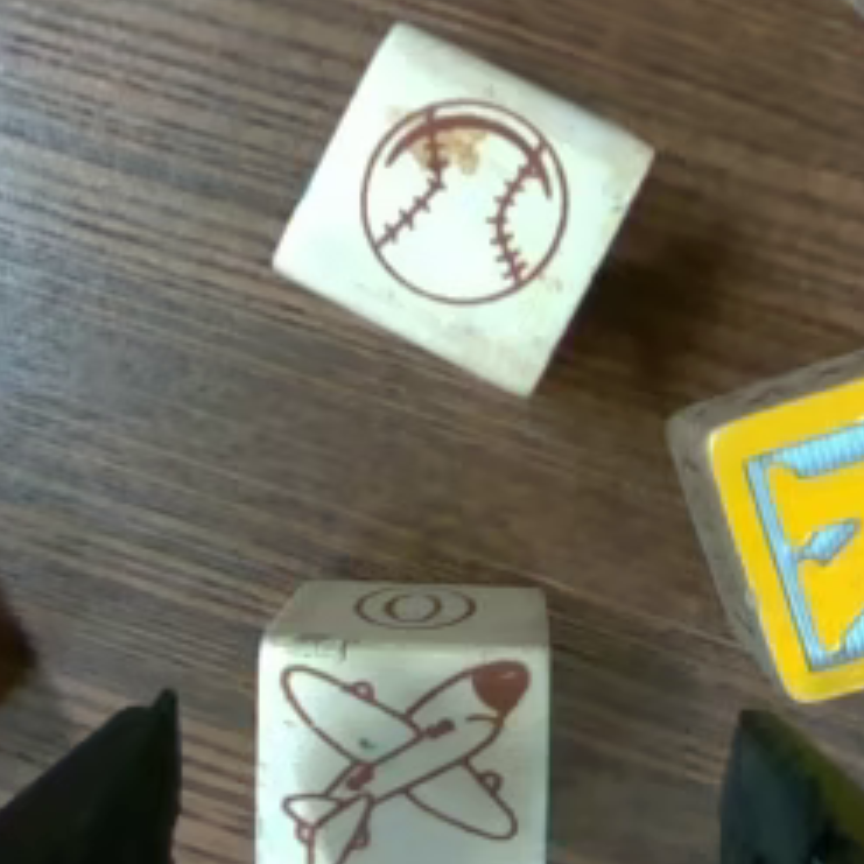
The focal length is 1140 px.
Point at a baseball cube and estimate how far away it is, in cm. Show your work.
Position in the image: (463, 204)
Edges: (331, 143), (594, 275)
Size in the image = √((594 − 331)² + (275 − 143)²) = 294 px
Actual size ≈ 3.0 cm
Distance = focal length × actual size ÷ size in the image = 1140 × 3.0 ÷ 294 = 11.6 cm
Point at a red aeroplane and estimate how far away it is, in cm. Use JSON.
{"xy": [400, 746], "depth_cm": 11.5}
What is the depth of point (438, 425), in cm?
14.6
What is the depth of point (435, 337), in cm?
11.6
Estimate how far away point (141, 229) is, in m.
0.148
